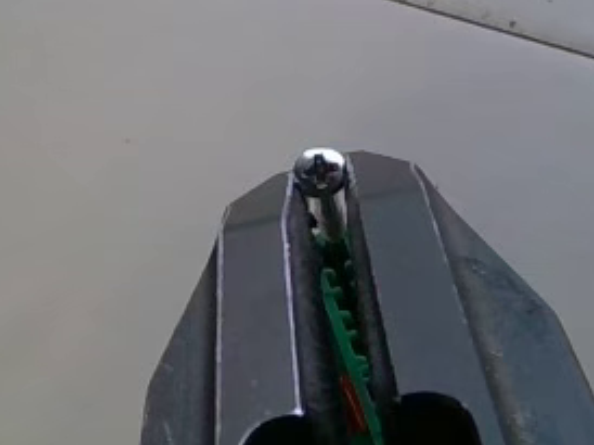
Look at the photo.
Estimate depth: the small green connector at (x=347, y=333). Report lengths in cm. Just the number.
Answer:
7.7
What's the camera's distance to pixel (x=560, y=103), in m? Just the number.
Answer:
0.133
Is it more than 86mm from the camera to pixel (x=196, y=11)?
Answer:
Yes.
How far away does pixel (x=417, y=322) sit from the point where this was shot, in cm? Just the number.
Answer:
6.9
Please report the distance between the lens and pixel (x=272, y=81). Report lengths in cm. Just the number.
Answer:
13.9
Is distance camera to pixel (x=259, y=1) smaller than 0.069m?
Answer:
No.
